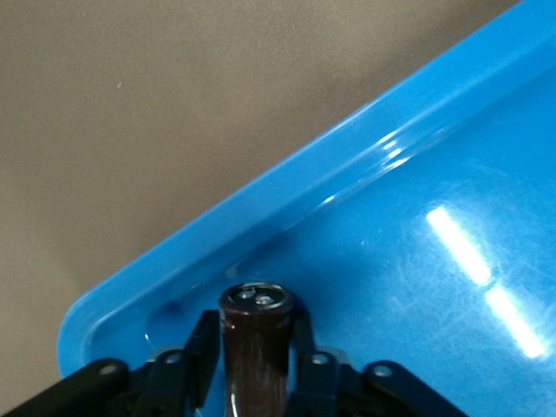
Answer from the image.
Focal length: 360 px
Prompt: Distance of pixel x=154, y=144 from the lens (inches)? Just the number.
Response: 6.1

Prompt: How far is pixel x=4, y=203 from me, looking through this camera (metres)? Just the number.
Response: 0.173

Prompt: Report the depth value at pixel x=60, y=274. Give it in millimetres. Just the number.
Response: 174

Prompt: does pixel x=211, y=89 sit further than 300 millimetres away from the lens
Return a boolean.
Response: False

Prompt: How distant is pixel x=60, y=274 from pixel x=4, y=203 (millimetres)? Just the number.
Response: 44

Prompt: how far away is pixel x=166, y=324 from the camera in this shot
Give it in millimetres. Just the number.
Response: 161

